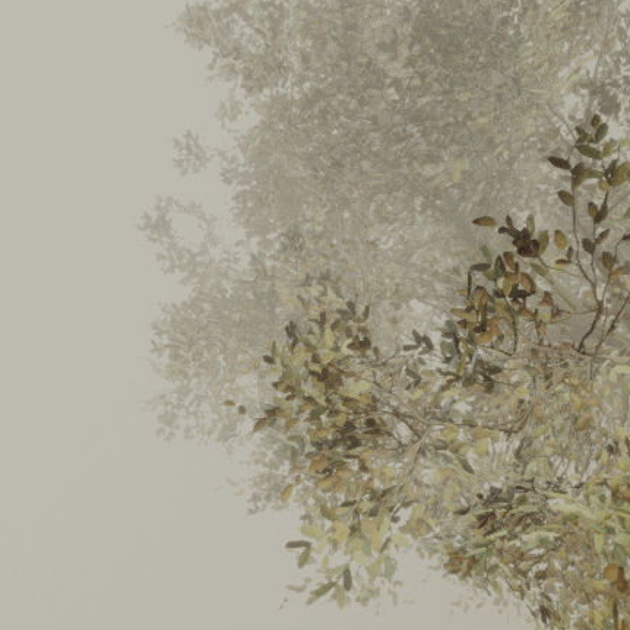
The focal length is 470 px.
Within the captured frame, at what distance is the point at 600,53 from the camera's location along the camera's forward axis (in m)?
6.06

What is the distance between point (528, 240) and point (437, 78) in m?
3.44

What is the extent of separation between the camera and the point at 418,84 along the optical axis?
18.0 feet

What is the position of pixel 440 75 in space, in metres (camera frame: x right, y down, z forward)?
(1.48, -2.84, 5.34)

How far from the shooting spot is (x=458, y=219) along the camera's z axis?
24.7 ft

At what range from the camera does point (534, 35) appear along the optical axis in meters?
5.21

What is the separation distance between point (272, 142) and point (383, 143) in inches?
85.2

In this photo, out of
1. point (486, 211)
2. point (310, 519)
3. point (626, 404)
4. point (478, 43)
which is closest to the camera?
point (310, 519)

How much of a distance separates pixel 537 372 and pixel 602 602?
135 cm

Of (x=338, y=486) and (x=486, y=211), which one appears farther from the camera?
(x=486, y=211)

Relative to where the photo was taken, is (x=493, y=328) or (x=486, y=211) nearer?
(x=493, y=328)

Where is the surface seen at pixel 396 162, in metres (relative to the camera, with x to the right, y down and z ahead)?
(1.15, -2.17, 6.49)

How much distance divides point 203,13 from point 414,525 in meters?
6.13

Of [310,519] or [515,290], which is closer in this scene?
[515,290]

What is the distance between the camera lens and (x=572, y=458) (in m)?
2.92

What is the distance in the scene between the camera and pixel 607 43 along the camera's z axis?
220 inches

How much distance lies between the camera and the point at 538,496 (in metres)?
3.62

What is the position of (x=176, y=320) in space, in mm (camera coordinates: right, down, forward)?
(-2447, 72, 8244)

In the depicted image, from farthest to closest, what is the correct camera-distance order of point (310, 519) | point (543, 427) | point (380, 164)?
1. point (380, 164)
2. point (310, 519)
3. point (543, 427)

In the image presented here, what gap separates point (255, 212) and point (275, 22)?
3.09 metres

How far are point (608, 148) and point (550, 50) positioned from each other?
3140mm

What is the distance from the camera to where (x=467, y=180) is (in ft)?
23.7
